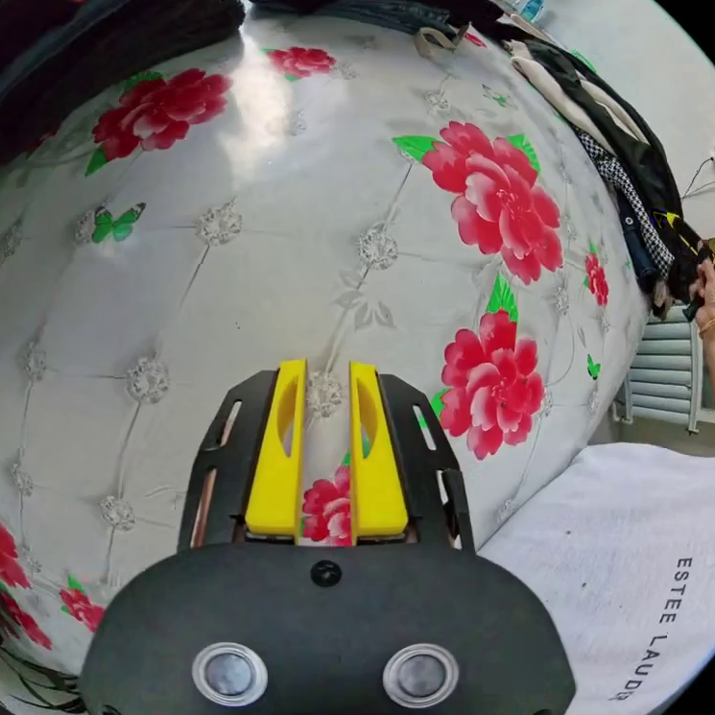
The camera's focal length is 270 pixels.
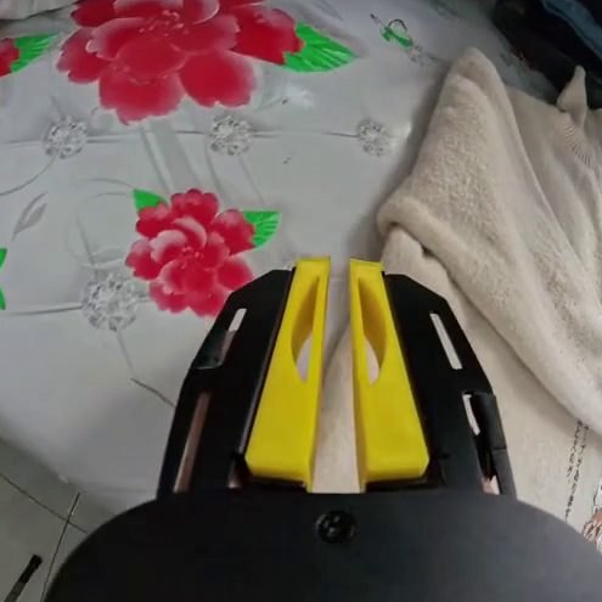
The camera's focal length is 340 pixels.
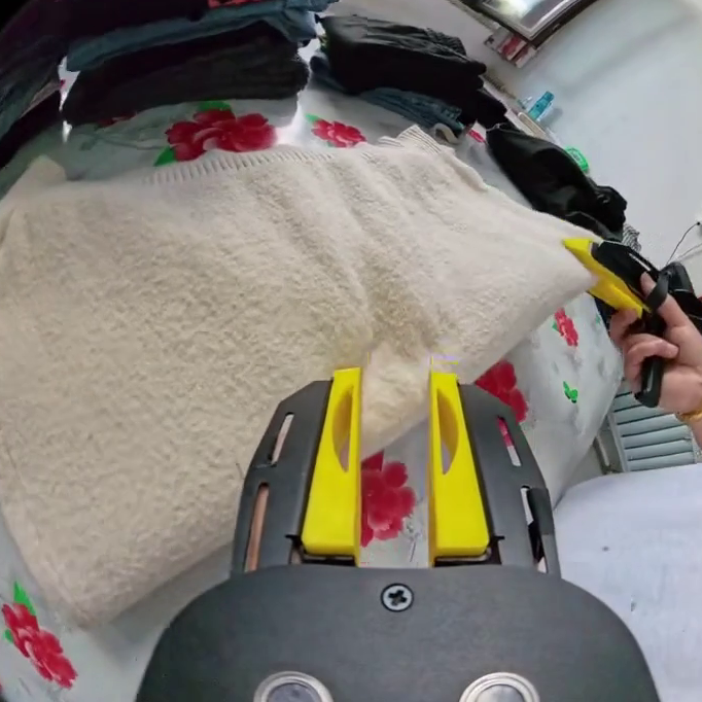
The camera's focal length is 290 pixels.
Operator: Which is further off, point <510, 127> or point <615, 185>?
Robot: From the camera's viewpoint, the farther of point <510, 127> and point <615, 185> is point <615, 185>.
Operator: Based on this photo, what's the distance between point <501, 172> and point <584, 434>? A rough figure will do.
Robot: Going straight from point <501, 172> to point <584, 434> covers 59 centimeters.
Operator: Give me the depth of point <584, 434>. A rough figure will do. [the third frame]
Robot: Point <584, 434> appears at a camera distance of 34 centimeters.
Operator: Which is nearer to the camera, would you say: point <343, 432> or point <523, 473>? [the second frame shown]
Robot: The nearer to the camera, of point <343, 432> and point <523, 473>, is point <343, 432>.
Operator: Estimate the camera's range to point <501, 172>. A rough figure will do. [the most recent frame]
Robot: Along the camera's viewing axis, point <501, 172> is 54 centimeters out.
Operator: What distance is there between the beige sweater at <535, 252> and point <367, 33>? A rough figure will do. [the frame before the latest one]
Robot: The real-world distance between the beige sweater at <535, 252> and point <367, 33> is approximately 27 centimeters.
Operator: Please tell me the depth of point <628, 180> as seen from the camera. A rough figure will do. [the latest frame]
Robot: Point <628, 180> has a depth from the camera of 94 centimeters.
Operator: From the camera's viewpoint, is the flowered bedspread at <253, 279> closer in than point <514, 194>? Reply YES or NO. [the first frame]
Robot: YES.
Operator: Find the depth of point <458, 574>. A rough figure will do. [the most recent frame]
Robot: The distance from the camera to point <458, 574> comes out to 4 centimeters.
